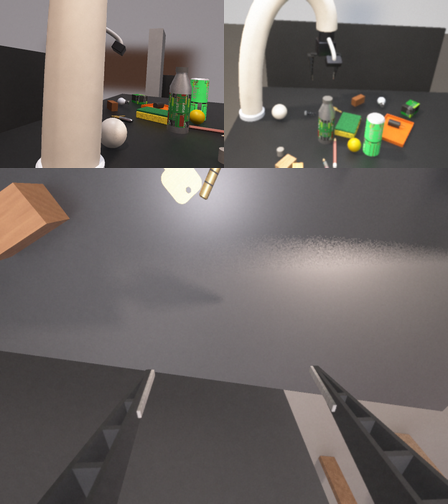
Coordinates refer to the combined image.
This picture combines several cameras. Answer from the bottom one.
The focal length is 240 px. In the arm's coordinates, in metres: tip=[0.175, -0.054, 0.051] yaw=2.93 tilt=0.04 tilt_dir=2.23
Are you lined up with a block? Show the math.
Block: at (26, 216)
Going straight down, the gripper lands at: (222, 305)
Error right in the image ≈ -0.118 m
Error up in the image ≈ 0.072 m
Image right, in the arm's axes = (cos(yaw), sin(yaw)) = (cos(2.93), sin(2.93)) = (-0.978, 0.210)
Image up, in the arm's axes = (-sin(yaw), cos(yaw)) = (-0.210, -0.978)
Move = error right * image right + error up * image up = -0.118 * (-0.978, 0.210) + 0.072 * (-0.210, -0.978) = (0.100, -0.095) m
New position = tip + move = (0.175, -0.054) + (0.100, -0.095) = (0.275, -0.149) m
Length of the move = sqrt(0.100^2 + (-0.095)^2) = 0.138 m
Lined up (within 0.02 m)? 0.138 >= 0.02, so no
